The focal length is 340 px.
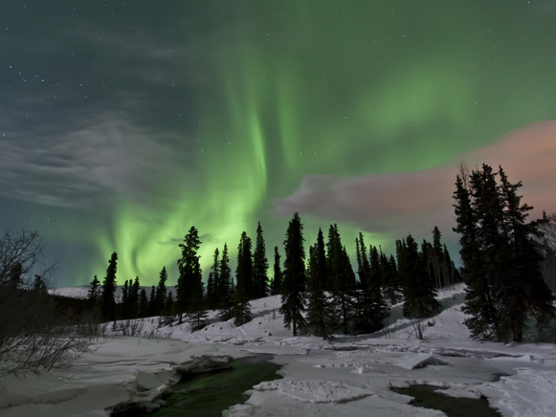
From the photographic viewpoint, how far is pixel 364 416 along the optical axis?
457 inches

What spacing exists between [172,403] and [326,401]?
7.07 meters

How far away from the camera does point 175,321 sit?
68.0 m

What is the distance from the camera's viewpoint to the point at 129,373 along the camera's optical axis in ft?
54.5

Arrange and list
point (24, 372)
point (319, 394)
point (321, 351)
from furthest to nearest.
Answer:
point (321, 351)
point (319, 394)
point (24, 372)

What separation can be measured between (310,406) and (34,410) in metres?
9.12

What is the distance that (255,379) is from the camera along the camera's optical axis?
2068 centimetres

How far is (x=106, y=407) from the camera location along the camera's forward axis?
39.4ft

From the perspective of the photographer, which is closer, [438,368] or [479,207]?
[438,368]

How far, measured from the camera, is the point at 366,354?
30.5 m

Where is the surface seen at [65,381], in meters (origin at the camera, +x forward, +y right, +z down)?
(13.32, -8.61, 7.00)

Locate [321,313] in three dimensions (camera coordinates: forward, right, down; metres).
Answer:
(45.44, 5.55, 13.87)

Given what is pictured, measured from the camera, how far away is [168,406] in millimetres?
14752

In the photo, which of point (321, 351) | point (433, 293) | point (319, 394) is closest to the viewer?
point (319, 394)

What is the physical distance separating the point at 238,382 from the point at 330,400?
8.31 meters

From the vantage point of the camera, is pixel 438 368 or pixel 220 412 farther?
pixel 438 368

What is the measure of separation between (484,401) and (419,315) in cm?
3920

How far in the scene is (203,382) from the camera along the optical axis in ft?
68.0

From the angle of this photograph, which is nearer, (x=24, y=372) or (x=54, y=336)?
(x=24, y=372)

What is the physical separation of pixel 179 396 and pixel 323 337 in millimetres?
31950

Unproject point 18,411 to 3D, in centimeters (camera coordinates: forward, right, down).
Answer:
(966, -767, 602)

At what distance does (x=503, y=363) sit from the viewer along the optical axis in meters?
25.1

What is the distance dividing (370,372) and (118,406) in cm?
1452
